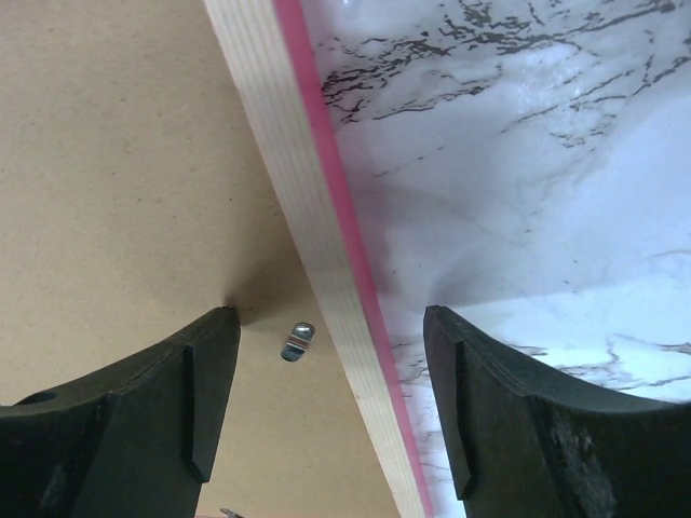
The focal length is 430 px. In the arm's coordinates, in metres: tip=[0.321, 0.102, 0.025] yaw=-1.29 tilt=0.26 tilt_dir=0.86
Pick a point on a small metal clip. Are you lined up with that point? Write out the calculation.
Small metal clip: at (296, 345)
Spot straight below the gripper: (333, 309)
Offset right in the image: about -0.017 m
Offset up in the image: about -0.026 m
Image right, in the arm's axes = (cos(yaw), sin(yaw)) = (cos(-1.29), sin(-1.29)) = (0.277, -0.961)
Image up, in the arm's axes = (-sin(yaw), cos(yaw)) = (0.961, 0.277)
Move = offset right * image right + offset up * image up = -0.017 * (0.277, -0.961) + (-0.026) * (0.961, 0.277) = (-0.030, 0.009) m
New position = tip + move = (0.321, 0.102) + (-0.030, 0.009) = (0.291, 0.111) m
Distance to move = sqrt((-0.030)^2 + 0.009^2) = 0.031 m
Lined up (within 0.02 m)? 0.031 >= 0.02, so no
